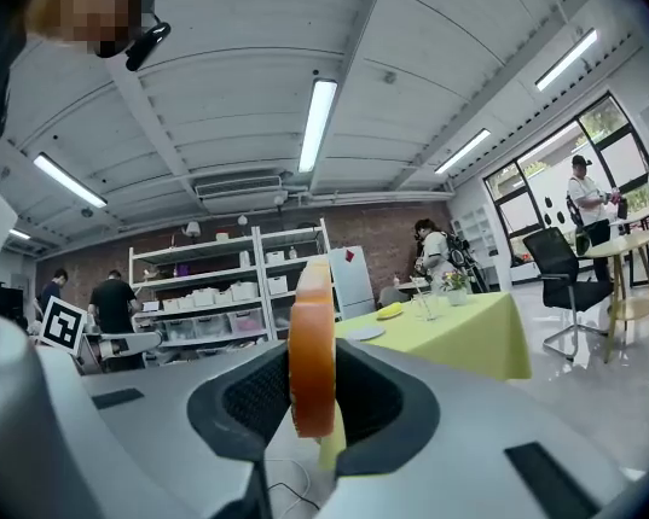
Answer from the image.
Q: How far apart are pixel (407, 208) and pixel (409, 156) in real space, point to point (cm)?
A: 130.8 centimetres.
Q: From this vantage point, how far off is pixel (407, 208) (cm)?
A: 389.4 centimetres.
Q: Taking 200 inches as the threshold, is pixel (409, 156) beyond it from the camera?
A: No.
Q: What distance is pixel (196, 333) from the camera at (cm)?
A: 198.5 centimetres.
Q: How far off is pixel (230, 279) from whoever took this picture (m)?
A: 2.618 metres.
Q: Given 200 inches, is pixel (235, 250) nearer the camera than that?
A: Yes.
